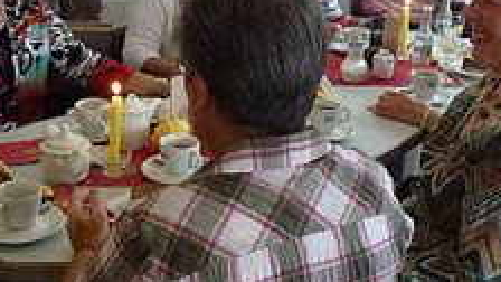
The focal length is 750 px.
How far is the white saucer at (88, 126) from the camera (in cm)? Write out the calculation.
Edge pixels: (67, 125), (107, 126)
Real size ≈ 9.5 cm
Size in pixels = √((107 − 67)² + (126 − 125)²) = 40 px
Distance from the camera = focal length × real size / size in pixels = 750 × 9.5 / 40 = 178.1 cm
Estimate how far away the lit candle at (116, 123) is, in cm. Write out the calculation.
Edge pixels: (116, 81), (115, 164)
Real size ≈ 17.9 cm
Size in pixels = √((116 − 115)² + (164 − 81)²) = 83 px
Distance from the camera = focal length × real size / size in pixels = 750 × 17.9 / 83 = 161.7 cm
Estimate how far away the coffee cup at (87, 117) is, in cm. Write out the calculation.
Edge pixels: (93, 98), (93, 141)
Real size ≈ 10.6 cm
Size in pixels = 141 − 98 = 43 px
Distance from the camera = focal length × real size / size in pixels = 750 × 10.6 / 43 = 184.9 cm
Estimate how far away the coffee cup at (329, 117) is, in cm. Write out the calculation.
Edge pixels: (330, 99), (330, 139)
Real size ≈ 9.9 cm
Size in pixels = 139 − 99 = 40 px
Distance from the camera = focal length × real size / size in pixels = 750 × 9.9 / 40 = 185.6 cm
